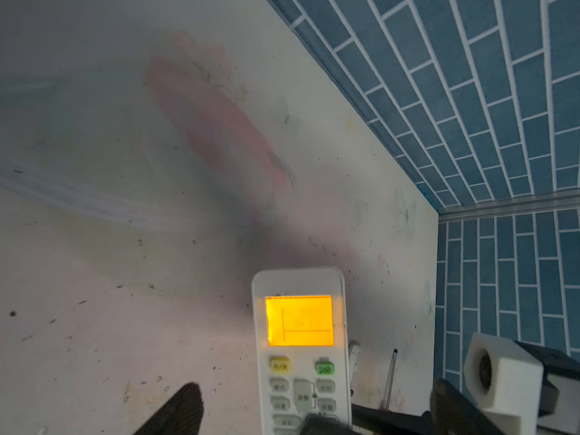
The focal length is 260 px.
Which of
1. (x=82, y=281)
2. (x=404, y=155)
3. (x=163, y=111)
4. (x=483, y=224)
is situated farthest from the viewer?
(x=483, y=224)

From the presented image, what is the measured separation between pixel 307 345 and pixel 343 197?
300mm

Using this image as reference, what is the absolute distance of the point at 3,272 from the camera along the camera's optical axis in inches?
6.82

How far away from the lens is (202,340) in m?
0.243

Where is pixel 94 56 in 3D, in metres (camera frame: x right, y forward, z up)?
(-0.144, 0.223, 0.111)

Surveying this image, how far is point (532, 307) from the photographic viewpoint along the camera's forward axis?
21.95 inches

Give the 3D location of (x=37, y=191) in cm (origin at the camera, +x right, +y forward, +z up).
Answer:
(-16.2, 18.9, 1.5)

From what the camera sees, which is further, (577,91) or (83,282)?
(577,91)

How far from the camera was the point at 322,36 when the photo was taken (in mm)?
418

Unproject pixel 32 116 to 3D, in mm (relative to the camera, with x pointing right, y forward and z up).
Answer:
(-165, 194, 60)

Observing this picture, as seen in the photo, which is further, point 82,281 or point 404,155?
point 404,155

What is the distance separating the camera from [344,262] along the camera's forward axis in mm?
401

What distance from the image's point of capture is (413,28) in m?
0.369

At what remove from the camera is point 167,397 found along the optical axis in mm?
217

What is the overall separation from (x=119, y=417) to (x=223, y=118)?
0.842 feet

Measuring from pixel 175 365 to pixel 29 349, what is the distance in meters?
0.093

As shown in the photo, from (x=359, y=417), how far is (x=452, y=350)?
2.180 ft

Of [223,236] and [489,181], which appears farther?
[489,181]

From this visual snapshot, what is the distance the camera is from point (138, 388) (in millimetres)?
206

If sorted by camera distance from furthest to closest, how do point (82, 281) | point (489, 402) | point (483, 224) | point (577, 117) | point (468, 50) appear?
point (483, 224)
point (577, 117)
point (468, 50)
point (82, 281)
point (489, 402)

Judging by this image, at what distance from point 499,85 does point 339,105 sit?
0.251 metres

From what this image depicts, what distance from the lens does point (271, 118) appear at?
1.103ft

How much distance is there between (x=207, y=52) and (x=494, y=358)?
1.091 feet
